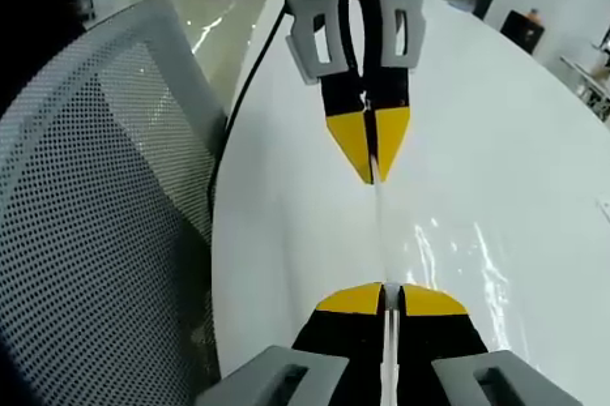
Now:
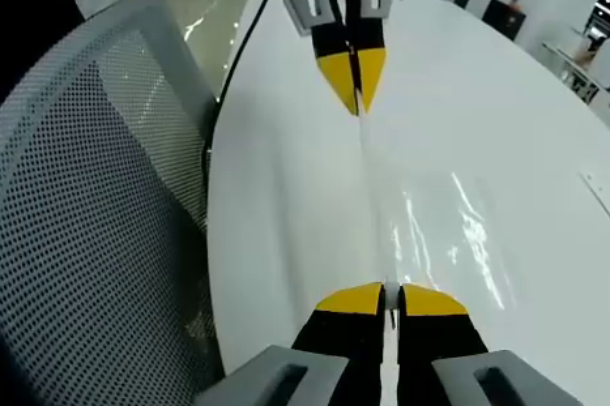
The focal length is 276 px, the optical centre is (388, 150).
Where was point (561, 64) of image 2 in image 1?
[577, 79]
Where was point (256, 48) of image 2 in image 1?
[270, 59]
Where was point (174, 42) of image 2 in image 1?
[181, 53]
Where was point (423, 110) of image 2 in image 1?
[441, 132]
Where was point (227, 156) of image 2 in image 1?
[235, 178]
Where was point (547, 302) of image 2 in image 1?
[555, 337]
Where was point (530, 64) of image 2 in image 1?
[549, 83]
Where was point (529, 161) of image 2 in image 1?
[546, 187]
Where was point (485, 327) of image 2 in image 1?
hidden
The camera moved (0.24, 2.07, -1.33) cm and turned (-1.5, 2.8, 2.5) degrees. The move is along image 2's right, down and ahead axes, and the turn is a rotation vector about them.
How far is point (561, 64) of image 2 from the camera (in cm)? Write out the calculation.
In image 1: (577, 79)
Lens distortion: too large to triangulate
Depth by eye ≈ 210.0 cm
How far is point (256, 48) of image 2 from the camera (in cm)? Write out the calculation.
In image 1: (270, 59)
Lens distortion: too large to triangulate
Depth by eye ≈ 40.4 cm
